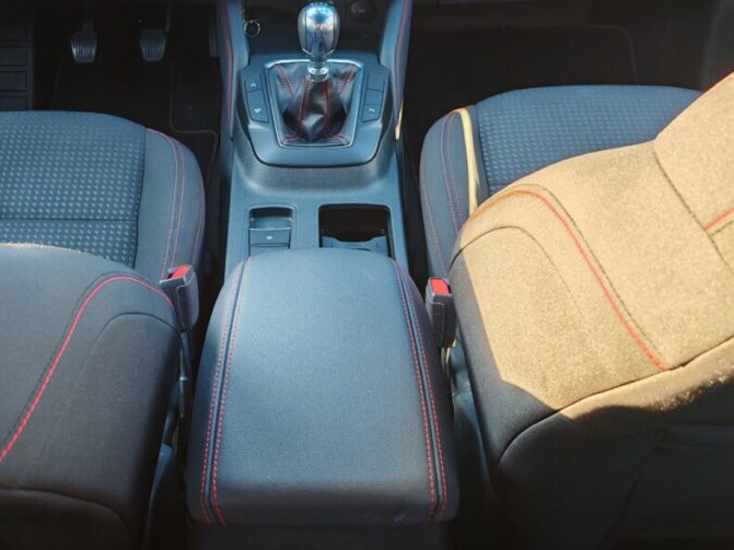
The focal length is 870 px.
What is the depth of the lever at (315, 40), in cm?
102.5
